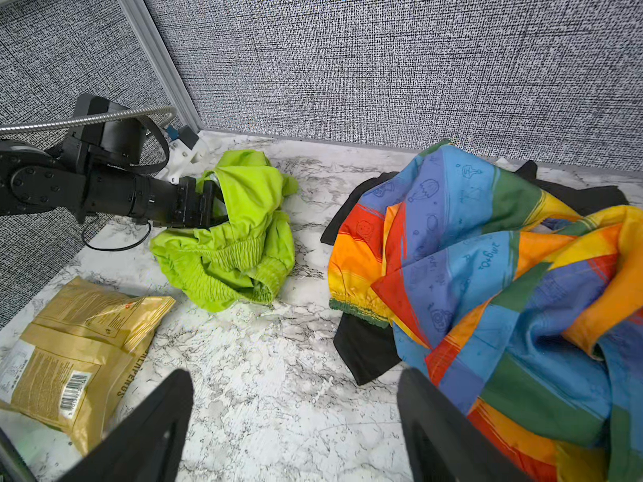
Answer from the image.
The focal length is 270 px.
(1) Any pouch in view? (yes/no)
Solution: yes
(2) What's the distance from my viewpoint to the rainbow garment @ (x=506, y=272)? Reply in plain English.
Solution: It's roughly 0.263 metres from the lens.
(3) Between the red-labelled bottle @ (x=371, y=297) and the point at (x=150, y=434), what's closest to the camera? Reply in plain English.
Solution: I can't spot any red-labelled bottle.
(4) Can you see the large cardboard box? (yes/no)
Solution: no
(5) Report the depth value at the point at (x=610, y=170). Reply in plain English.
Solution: The depth is 0.491 metres.
